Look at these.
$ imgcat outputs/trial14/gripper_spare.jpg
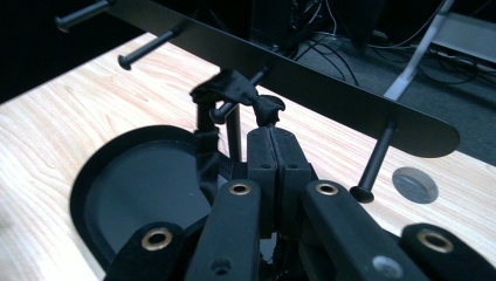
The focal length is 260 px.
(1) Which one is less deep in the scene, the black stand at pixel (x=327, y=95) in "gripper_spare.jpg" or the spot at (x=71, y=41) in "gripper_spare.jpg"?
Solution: The black stand at pixel (x=327, y=95) in "gripper_spare.jpg" is nearer.
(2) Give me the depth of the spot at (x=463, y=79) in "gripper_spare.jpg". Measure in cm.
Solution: About 148.1 centimeters from the camera.
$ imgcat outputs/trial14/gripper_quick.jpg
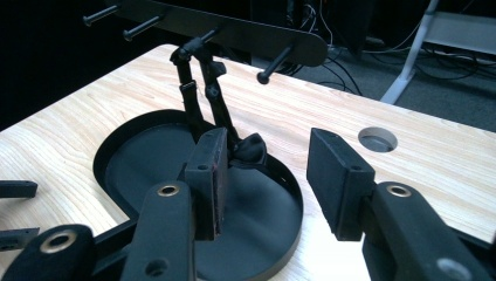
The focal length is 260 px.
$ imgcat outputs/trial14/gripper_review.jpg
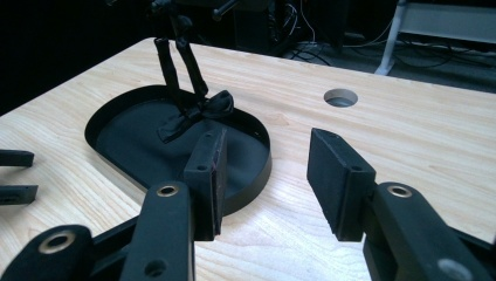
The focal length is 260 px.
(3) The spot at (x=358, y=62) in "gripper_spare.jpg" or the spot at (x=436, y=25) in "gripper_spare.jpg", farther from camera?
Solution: Looks like the spot at (x=358, y=62) in "gripper_spare.jpg".
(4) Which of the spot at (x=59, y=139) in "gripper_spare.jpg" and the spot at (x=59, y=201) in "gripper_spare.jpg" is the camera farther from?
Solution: Probably the spot at (x=59, y=139) in "gripper_spare.jpg".
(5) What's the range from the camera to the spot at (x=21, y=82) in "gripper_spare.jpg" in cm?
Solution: The depth is 51.2 centimeters.
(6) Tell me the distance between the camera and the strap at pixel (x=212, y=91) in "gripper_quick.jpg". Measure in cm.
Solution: The depth is 21.6 centimeters.
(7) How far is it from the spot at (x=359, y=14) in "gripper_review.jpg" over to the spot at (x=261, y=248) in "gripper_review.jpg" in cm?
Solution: I get 202.1 centimeters.
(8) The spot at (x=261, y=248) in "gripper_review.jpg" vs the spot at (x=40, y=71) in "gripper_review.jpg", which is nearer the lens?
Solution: Pretty sure it's the spot at (x=261, y=248) in "gripper_review.jpg".
